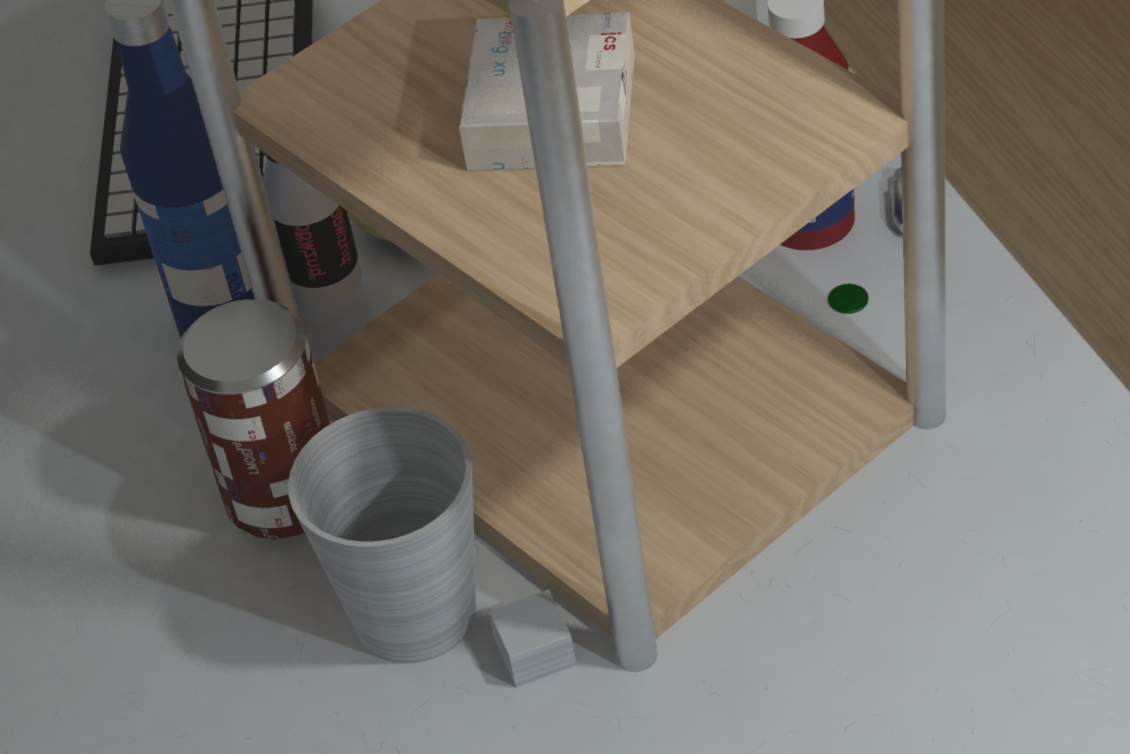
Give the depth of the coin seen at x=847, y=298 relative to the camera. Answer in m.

1.39 metres.

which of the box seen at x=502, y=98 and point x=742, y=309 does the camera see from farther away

Point x=742, y=309.

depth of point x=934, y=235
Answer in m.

1.21 metres.

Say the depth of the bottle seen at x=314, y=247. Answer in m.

1.38 metres.

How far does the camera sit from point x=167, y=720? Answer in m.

1.24 metres.

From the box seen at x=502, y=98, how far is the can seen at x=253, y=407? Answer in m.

0.21 metres.

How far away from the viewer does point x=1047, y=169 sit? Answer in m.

2.81 metres.

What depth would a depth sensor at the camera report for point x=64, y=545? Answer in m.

1.33 metres.

